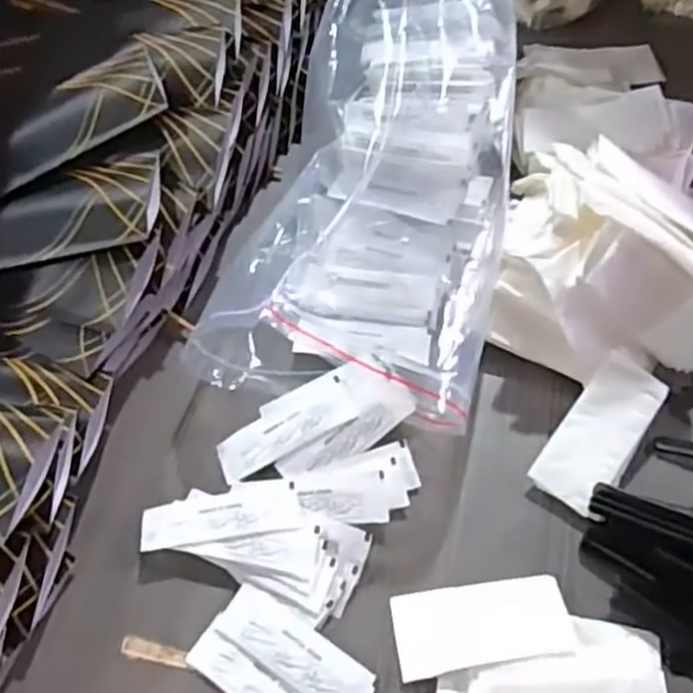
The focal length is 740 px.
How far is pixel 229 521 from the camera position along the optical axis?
0.45m

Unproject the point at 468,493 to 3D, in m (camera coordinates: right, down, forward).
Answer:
(0.077, 0.092, 0.471)

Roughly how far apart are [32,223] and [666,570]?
1.490 ft

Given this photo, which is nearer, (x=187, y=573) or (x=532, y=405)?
(x=187, y=573)

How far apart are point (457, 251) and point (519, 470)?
0.15 metres

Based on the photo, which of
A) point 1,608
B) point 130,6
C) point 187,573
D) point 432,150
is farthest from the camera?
point 130,6

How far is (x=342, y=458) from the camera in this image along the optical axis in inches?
18.47

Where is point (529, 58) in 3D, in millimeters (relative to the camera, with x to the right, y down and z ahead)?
(158, -248, 622)

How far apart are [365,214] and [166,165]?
0.14 meters

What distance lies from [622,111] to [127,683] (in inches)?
20.49

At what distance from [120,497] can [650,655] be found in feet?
1.05

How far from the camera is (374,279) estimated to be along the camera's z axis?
509 millimetres

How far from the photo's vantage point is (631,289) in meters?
0.46

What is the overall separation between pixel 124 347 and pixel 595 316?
304 mm

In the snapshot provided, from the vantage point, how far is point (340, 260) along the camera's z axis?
1.718ft

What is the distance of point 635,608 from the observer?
16.98 inches

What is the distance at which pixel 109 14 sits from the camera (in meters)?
0.55

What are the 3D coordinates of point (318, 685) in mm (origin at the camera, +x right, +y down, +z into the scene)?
(-15, 182, 409)

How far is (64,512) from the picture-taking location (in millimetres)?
429

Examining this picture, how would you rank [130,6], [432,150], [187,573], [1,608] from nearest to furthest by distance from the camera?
[1,608], [187,573], [432,150], [130,6]

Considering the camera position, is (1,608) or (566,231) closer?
(1,608)

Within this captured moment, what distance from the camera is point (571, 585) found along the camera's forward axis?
1.443 ft

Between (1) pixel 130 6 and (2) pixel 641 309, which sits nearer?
(2) pixel 641 309
